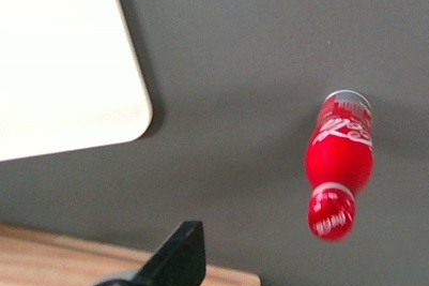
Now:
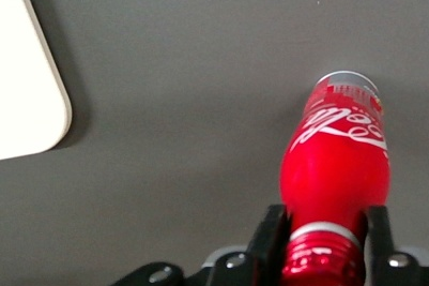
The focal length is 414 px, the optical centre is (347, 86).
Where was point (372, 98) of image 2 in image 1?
[365, 111]
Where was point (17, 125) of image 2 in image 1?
[113, 121]
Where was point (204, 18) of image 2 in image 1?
[249, 50]
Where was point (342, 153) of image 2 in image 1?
[344, 148]
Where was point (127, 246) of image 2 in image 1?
[184, 211]
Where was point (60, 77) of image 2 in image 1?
[145, 88]
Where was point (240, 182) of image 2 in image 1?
[268, 167]
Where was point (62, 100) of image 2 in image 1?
[146, 103]
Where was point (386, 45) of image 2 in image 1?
[376, 72]
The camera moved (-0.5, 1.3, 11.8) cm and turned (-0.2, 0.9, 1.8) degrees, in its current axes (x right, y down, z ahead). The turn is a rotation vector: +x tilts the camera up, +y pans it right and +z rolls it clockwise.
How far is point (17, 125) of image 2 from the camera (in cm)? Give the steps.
Match in image 1: (113, 121)
Lens distortion: small
Without the rotation = (113, 121) rotated by (0.2, -0.9, -1.8) degrees = (106, 127)
Parallax in x = 106 − 17 = 89 px
Pixels from centre = 106 − 347 = -241 px
Depth = (focal length × move right − pixels from centre × move ahead) ÷ parallax = (414 × (-0.5) − (-241) × 11.8) ÷ 89 = (-207 − (-2843.8)) ÷ 89 = 2636.8 ÷ 89 = 29.6 cm
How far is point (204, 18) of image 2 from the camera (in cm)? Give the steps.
Match in image 1: (249, 50)
Lens distortion: small
Without the rotation = (249, 50) rotated by (0.2, -0.9, -1.8) degrees = (241, 52)
Parallax in x = 241 − 204 = 37 px
Pixels from centre = 241 − 347 = -106 px
Depth = (focal length × move right − pixels from centre × move ahead) ÷ parallax = (414 × (-0.5) − (-106) × 11.8) ÷ 37 = (-207 − (-1250.8)) ÷ 37 = 1043.8 ÷ 37 = 28.2 cm
